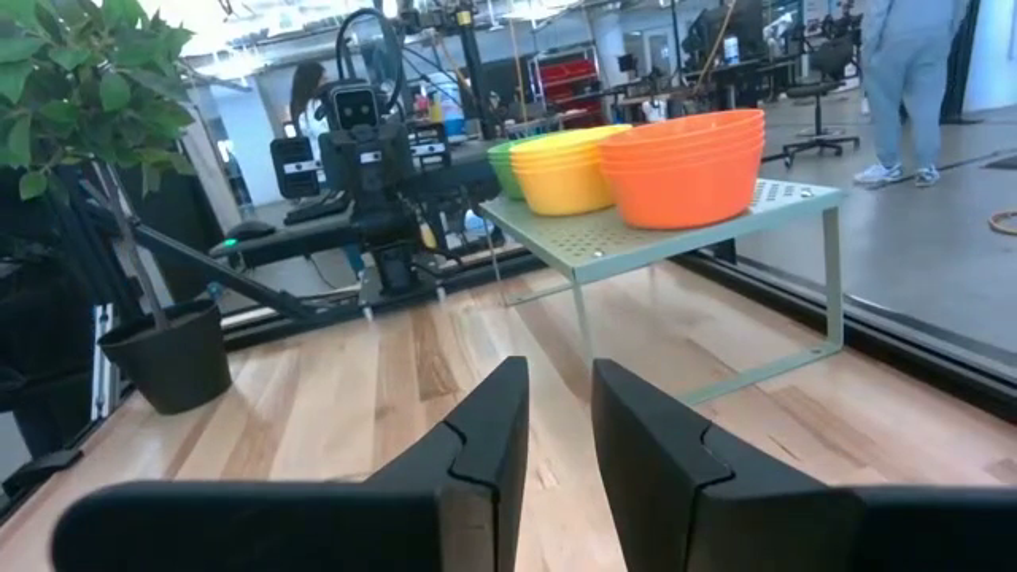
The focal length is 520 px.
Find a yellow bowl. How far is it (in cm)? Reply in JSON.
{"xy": [566, 191], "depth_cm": 45.6}
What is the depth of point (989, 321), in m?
1.490
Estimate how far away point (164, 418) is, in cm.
55.8
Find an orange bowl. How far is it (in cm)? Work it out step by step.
Position in the image: (690, 196)
Edge pixels: (617, 201), (755, 182)
Size in the image = √((755 − 617)² + (201 − 182)²) = 139 px
Actual size ≈ 9.5 cm
Depth = focal length × actual size / size in the image = 520 × 9.5 / 139 = 35.5 cm
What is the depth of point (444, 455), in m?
0.065
